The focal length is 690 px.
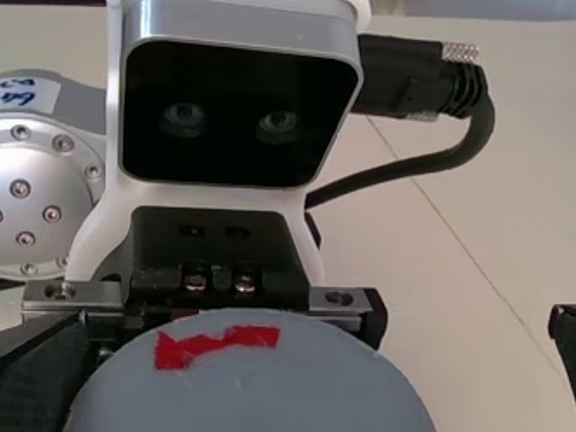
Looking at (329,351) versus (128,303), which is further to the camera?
(128,303)

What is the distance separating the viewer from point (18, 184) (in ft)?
0.606

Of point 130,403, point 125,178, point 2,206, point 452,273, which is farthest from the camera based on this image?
point 452,273

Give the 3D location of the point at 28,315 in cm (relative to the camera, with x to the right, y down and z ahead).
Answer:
(-5.0, 1.9, 12.9)

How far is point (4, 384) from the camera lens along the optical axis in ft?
0.226

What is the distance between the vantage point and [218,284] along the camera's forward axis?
0.427 ft

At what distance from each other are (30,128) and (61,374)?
116 mm

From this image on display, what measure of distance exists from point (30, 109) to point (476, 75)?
0.115 m

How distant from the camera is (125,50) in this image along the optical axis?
112 millimetres

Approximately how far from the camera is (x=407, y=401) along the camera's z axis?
0.085 m

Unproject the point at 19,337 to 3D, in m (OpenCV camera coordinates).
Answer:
(-0.032, 0.014, 0.080)

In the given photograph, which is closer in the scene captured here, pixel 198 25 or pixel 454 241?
pixel 198 25

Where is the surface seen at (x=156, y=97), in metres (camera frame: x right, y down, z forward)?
(-0.023, -0.021, 0.120)

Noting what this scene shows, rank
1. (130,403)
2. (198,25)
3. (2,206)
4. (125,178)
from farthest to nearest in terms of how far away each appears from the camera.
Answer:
(2,206) → (125,178) → (198,25) → (130,403)

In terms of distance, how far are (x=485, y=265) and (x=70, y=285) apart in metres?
0.365

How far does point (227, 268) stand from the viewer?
0.442ft

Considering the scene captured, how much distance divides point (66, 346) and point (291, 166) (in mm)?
68

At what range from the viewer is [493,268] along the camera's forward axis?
453 mm

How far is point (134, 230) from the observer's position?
0.468 ft

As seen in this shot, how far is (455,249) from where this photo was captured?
0.462 meters

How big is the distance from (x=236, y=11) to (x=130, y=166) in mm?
40

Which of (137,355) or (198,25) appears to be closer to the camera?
(137,355)

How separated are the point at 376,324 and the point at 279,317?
2.08 inches
